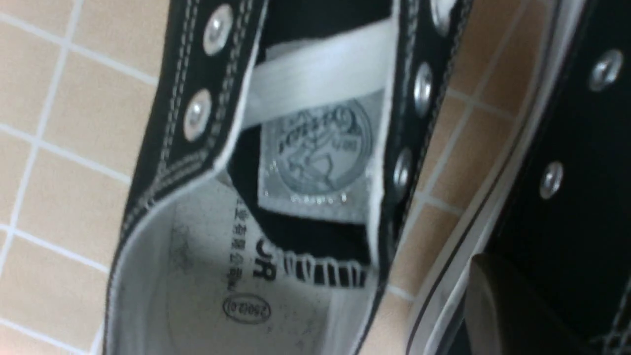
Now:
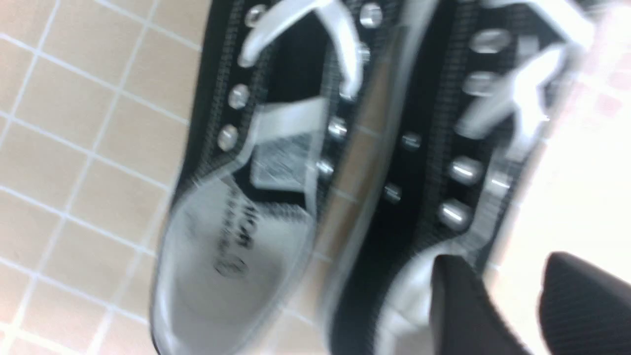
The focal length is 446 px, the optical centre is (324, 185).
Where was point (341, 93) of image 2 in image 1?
[439, 15]
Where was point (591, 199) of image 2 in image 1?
out of view
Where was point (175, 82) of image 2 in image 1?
[148, 25]
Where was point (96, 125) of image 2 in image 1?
[39, 99]
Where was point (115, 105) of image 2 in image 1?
[63, 66]
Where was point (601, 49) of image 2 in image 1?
out of view
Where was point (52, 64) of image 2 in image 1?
out of view
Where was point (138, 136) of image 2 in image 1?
[100, 113]
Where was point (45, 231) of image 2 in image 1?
out of view
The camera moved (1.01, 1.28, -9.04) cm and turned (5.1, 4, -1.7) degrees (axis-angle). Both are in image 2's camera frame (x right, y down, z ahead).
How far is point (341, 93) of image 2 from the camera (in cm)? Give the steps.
Same point in image 1: (439, 15)
Lens distortion: small
Without the rotation = (439, 15) rotated by (-5.1, -4, 1.7) degrees = (408, 64)
Disparity in x = 408 − 341 = 67 px
Pixels from centre = 408 − 324 = 84 px
Depth = (focal length × move right − pixels from centre × move ahead) ÷ disparity = (446 × 1.01 − 84 × (-9.04)) ÷ 67 = (450.46 − (-759.36)) ÷ 67 = 1209.82 ÷ 67 = 18.1 cm
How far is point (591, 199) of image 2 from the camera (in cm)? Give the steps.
Same point in image 1: out of view, so can't triangulate
Depth by eye ≈ 27.8 cm
